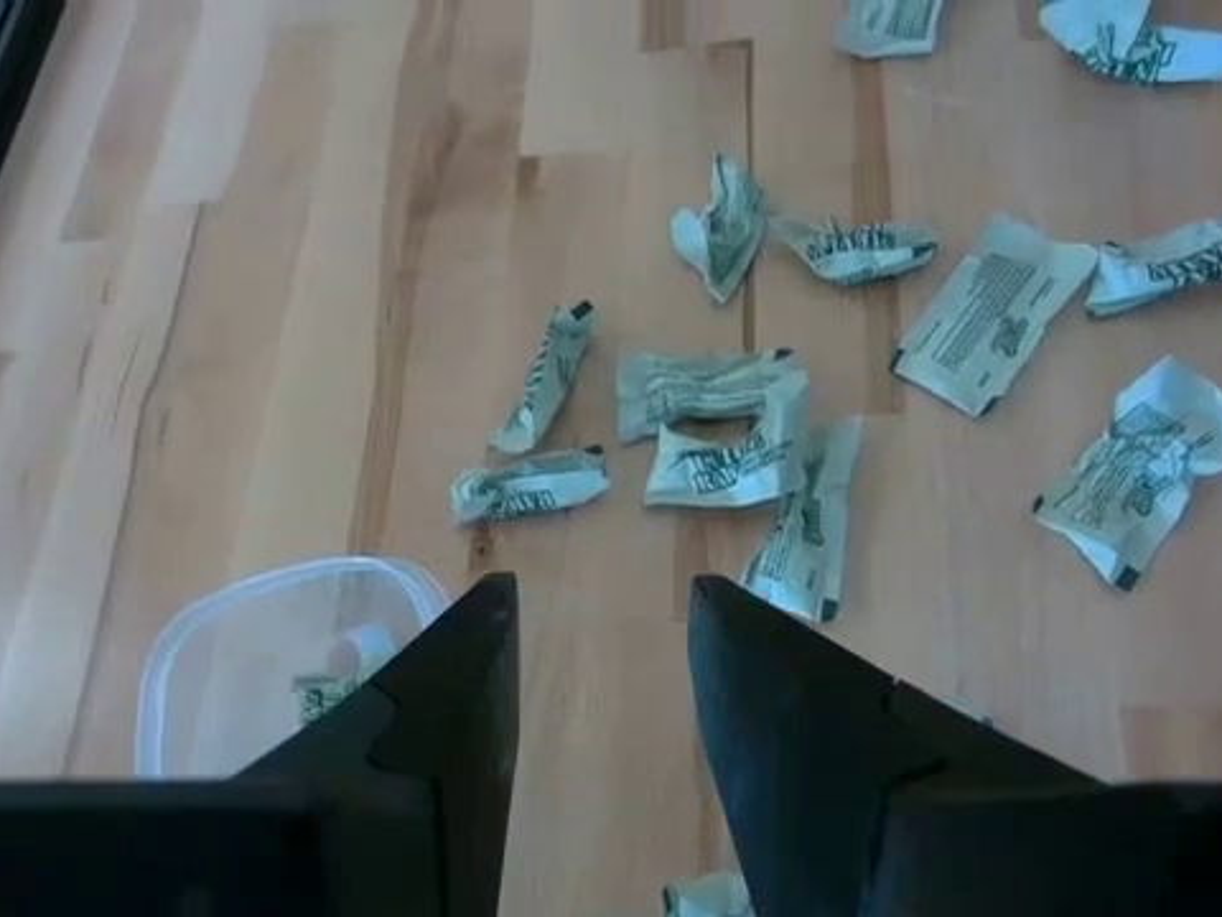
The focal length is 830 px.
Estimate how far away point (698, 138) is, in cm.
29.6
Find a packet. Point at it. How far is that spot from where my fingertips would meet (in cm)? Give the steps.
Where the fingertips would meet: pixel (608, 610), depth ≈ 11.0 cm
Packet: pixel (1182, 431), depth ≈ 20.6 cm
Forward = object depth - fingertip depth = 20.6 - 11.0 = 9.6 cm
Right of the fingertips ≈ 15.4 cm
Down from the fingertips ≈ -2.8 cm
Distance = √(forward² + right² + down²) = √(9.6² + 15.4² + (-2.8)²) = 18.4 cm
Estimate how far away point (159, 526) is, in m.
0.302
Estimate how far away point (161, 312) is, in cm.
33.9
